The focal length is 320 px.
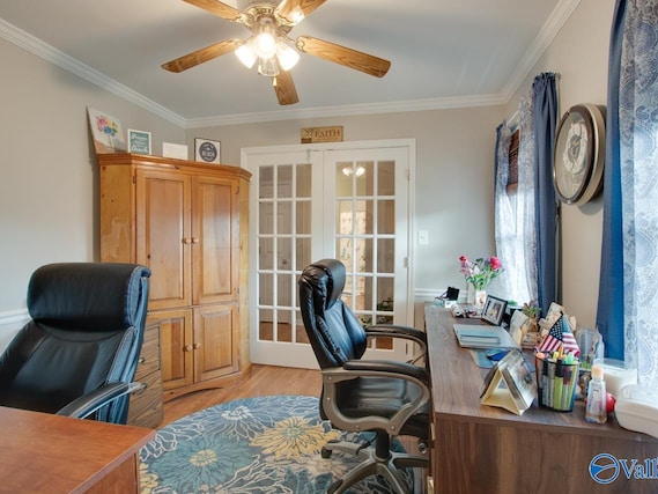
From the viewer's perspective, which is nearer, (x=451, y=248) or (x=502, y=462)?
(x=502, y=462)

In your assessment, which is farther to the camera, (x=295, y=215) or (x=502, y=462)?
(x=295, y=215)

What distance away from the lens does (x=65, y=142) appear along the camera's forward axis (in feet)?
7.31

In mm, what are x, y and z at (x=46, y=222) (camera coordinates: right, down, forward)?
(-1826, -157, 2113)

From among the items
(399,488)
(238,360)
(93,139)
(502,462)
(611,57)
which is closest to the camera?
(502,462)

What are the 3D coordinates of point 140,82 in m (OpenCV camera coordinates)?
(-1.46, -1.27, 2.52)

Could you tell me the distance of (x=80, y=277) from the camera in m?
1.38

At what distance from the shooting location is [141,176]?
7.81 ft

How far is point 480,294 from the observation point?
2242 mm

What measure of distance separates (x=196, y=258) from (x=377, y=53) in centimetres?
199

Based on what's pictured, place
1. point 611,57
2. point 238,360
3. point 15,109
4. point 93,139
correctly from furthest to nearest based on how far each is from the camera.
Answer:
point 238,360 > point 93,139 > point 15,109 > point 611,57

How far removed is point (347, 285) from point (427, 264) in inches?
29.3

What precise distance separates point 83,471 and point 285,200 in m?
2.61

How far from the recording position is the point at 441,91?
103 inches

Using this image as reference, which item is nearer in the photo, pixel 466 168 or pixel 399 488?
pixel 399 488

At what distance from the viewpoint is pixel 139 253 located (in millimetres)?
2364

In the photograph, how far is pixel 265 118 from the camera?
10.2ft

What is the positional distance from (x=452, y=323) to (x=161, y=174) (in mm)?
2294

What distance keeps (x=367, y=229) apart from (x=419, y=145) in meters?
0.87

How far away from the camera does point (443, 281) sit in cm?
281

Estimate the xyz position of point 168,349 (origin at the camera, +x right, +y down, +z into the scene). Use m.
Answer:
(-1.22, 0.78, 2.47)

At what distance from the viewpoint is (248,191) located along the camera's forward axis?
122 inches

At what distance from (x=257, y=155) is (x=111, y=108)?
1197 millimetres
